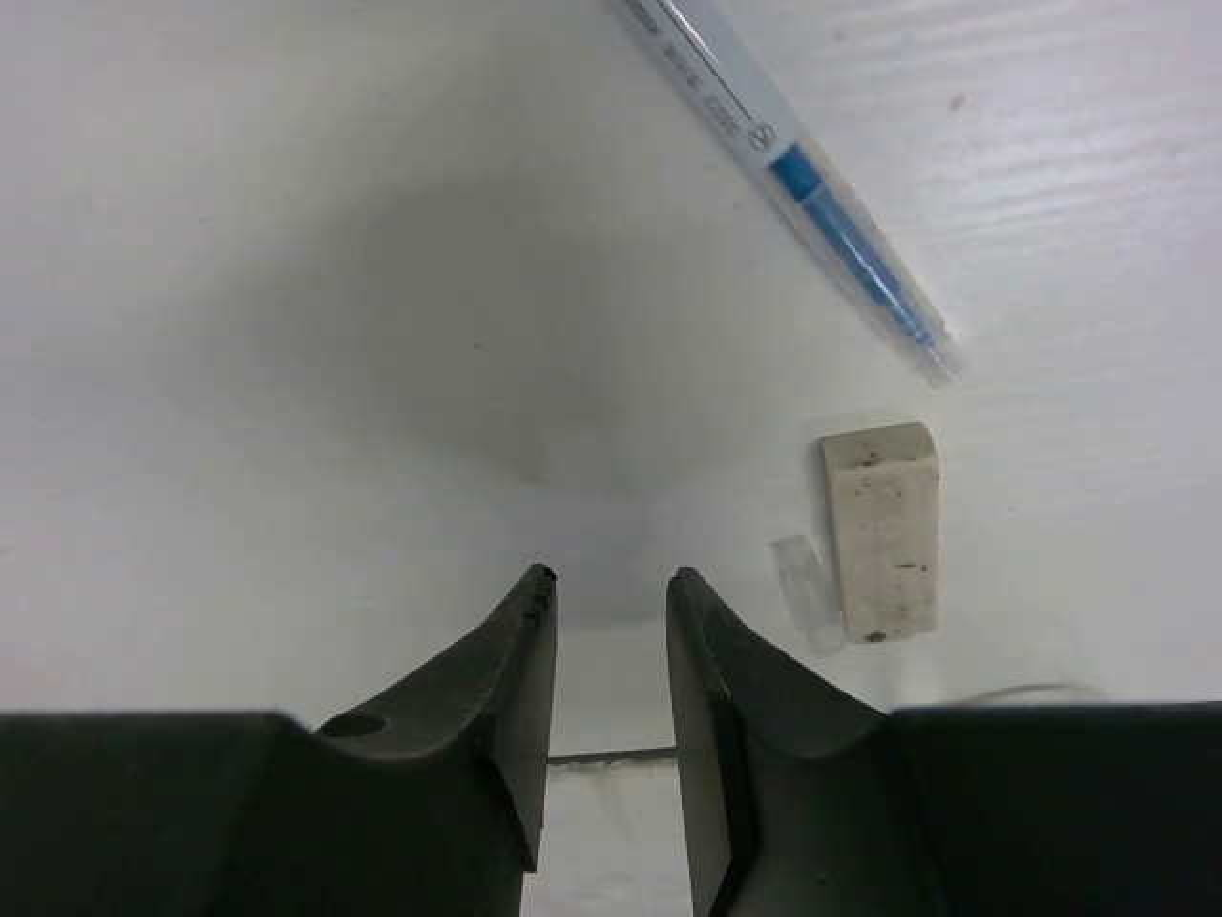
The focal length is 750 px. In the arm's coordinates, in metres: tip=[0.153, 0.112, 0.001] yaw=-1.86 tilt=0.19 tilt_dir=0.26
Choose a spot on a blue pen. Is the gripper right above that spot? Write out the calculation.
Blue pen: at (697, 48)
Spot straight below the gripper: (621, 503)
Offset right in the image ≈ 0.012 m
Offset up in the image ≈ 0.091 m
Image right, in the arm's axes = (cos(yaw), sin(yaw)) = (cos(-1.86), sin(-1.86)) = (-0.285, -0.958)
Image up, in the arm's axes = (-sin(yaw), cos(yaw)) = (0.958, -0.285)
Move = offset right × image right + offset up × image up = 0.012 × (-0.285, -0.958) + 0.091 × (0.958, -0.285) = (0.084, -0.037) m
Target = tip + move = (0.153, 0.112) + (0.084, -0.037) = (0.237, 0.075) m
Length of the move = √(0.084² + (-0.037)²) = 0.092 m
Lined up (within 0.02 m)? 0.092 ≥ 0.02, so no
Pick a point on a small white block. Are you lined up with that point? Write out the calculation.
Small white block: at (881, 469)
Spot straight below the gripper: (621, 503)
Offset right in the image ≈ 0.052 m
Offset up in the image ≈ 0.018 m
Image right, in the arm's axes = (cos(yaw), sin(yaw)) = (cos(-1.86), sin(-1.86)) = (-0.285, -0.958)
Image up, in the arm's axes = (-sin(yaw), cos(yaw)) = (0.958, -0.285)
Move = offset right × image right + offset up × image up = 0.052 × (-0.285, -0.958) + 0.018 × (0.958, -0.285) = (0.002, -0.055) m
Target = tip + move = (0.153, 0.112) + (0.002, -0.055) = (0.155, 0.057) m
Length of the move = √(0.002² + (-0.055)²) = 0.055 m
Lined up (within 0.02 m)? 0.055 ≥ 0.02, so no
